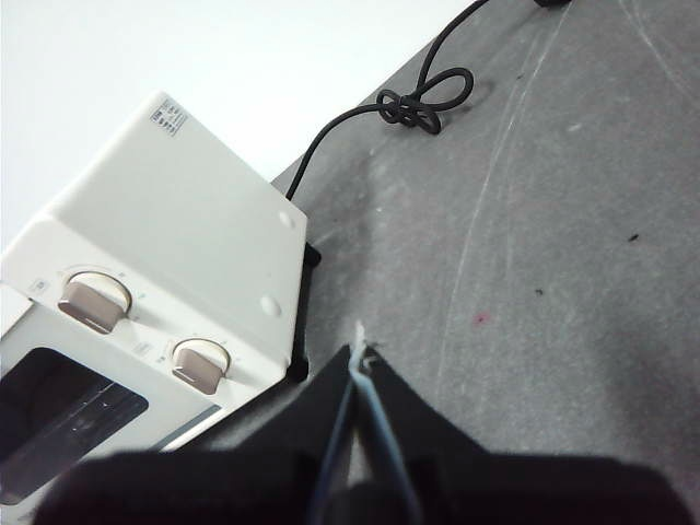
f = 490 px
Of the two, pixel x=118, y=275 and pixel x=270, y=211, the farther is pixel x=270, y=211.
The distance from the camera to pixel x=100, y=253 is 27.3 cm.
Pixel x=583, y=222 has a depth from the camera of 27.7 cm.
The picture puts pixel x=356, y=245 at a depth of 45.6 cm.
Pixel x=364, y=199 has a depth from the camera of 50.8 cm.
